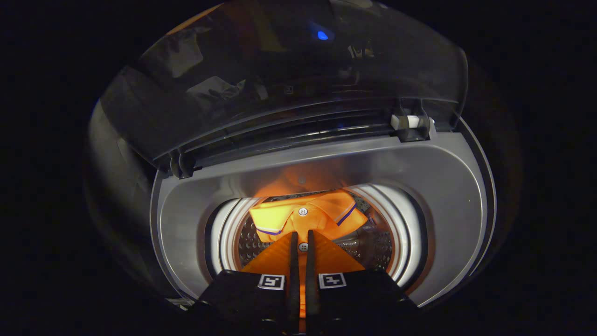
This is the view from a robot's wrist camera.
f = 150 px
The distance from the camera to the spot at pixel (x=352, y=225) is 143 mm.
